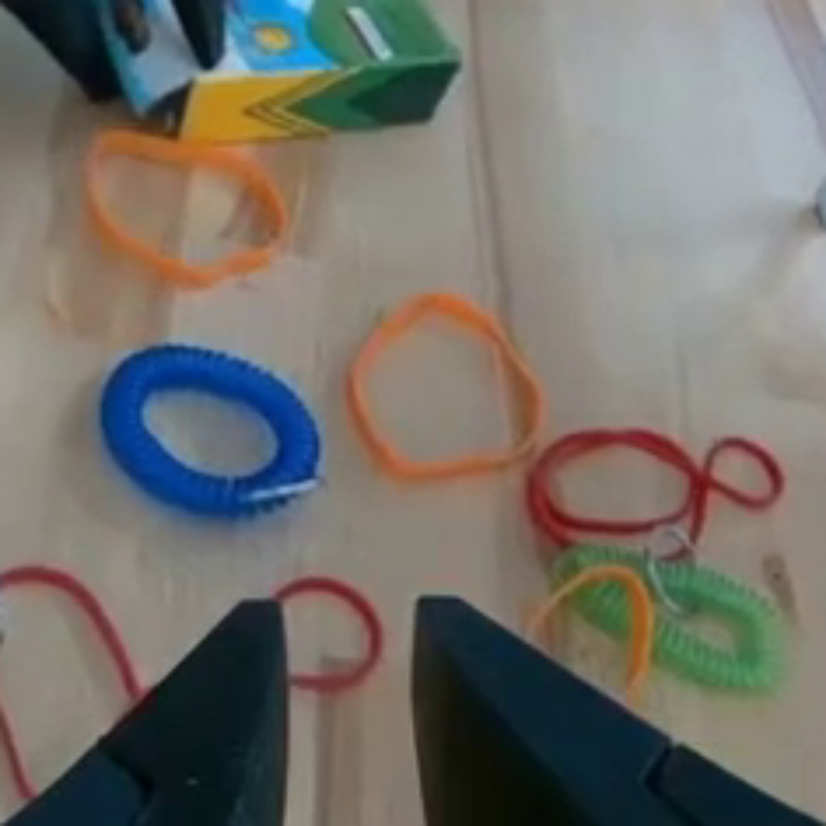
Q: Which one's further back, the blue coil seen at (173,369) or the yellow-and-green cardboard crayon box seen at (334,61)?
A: yellow-and-green cardboard crayon box
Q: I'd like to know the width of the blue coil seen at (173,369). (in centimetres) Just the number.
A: 5.4
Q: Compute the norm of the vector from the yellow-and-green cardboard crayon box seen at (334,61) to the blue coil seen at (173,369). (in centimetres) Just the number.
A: 12.2
